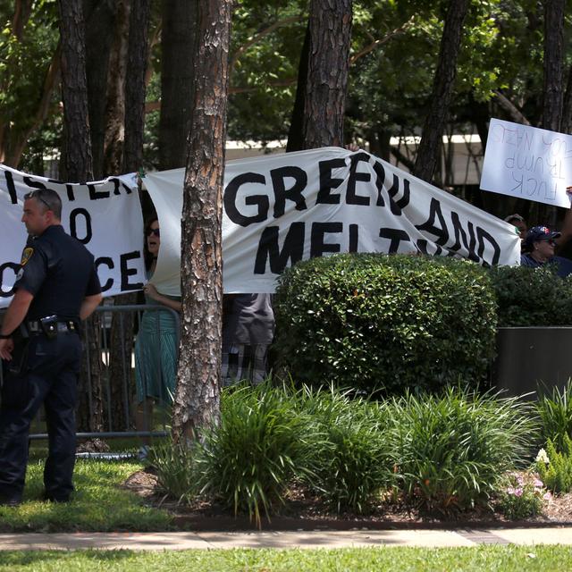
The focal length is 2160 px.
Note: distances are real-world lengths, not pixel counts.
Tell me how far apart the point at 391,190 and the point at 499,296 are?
2.21 metres

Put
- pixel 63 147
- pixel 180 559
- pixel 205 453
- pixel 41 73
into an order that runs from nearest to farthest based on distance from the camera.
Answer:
pixel 180 559, pixel 205 453, pixel 63 147, pixel 41 73

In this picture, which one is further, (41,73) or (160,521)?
(41,73)

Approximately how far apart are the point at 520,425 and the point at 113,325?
30.3ft

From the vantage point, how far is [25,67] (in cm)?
4191

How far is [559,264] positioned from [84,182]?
13.5ft

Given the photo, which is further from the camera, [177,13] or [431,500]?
[177,13]

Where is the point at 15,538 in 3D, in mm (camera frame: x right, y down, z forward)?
(-1551, 1448, 12398)

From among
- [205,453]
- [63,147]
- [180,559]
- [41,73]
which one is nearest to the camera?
[180,559]

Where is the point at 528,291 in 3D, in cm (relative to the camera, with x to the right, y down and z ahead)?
(190, 5, 1692)

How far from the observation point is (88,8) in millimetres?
24422

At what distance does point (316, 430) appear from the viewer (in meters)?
13.9

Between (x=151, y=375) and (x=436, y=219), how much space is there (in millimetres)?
3214

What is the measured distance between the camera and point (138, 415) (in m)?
18.1

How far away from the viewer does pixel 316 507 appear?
14.0 metres

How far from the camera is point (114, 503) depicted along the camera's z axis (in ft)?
45.4

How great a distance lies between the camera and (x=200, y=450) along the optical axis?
45.6ft

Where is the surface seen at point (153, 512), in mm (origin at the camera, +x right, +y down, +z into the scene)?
(-829, 1415, 13500)

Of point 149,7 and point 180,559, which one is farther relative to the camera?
point 149,7

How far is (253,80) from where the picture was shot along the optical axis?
51875 millimetres

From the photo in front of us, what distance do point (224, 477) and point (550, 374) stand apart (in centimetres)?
382

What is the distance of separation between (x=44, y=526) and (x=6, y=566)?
1.82 meters

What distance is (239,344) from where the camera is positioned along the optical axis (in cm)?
1830
